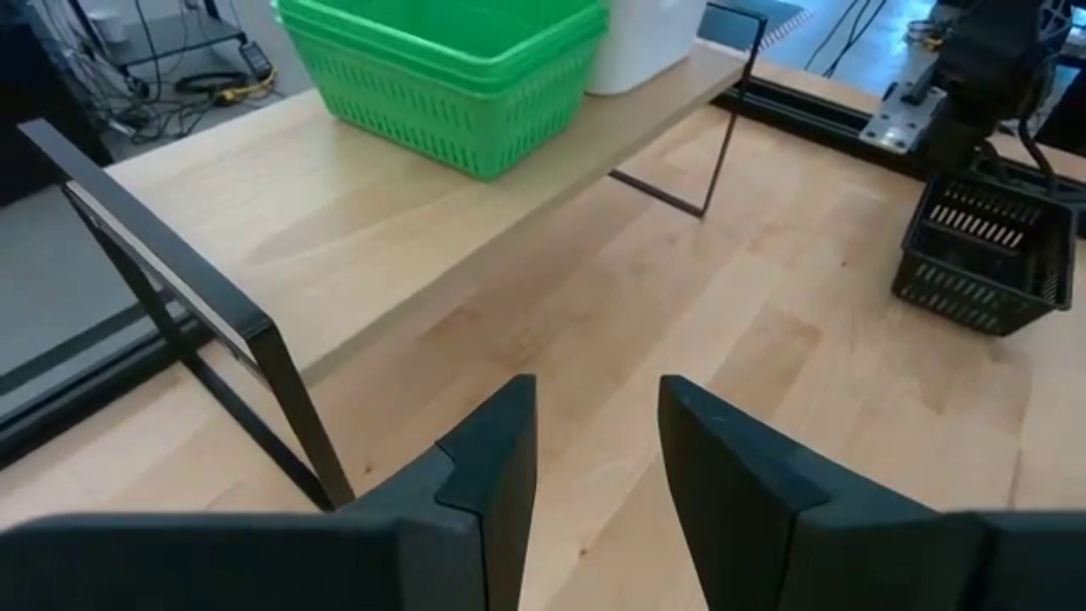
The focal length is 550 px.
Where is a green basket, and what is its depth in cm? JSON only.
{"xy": [453, 75], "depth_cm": 24.8}
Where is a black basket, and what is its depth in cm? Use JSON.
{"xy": [1015, 223], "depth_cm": 50.7}
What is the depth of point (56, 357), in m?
1.412
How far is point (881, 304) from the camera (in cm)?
46.1
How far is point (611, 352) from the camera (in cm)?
41.3
